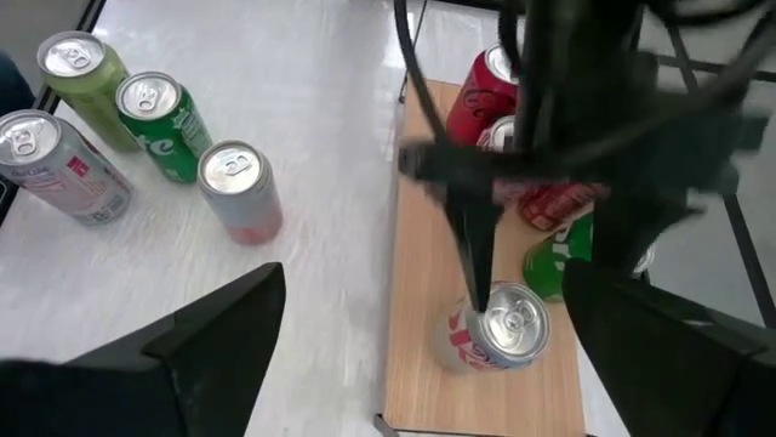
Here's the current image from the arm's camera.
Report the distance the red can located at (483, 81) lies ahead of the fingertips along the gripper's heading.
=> Around 30.5 centimetres
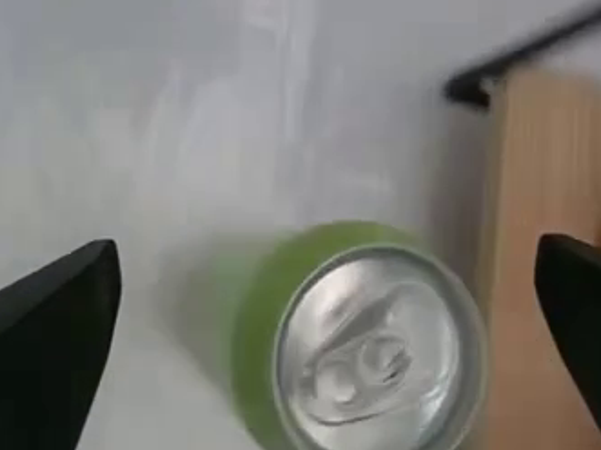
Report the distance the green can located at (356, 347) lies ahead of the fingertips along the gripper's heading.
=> Around 2.1 centimetres
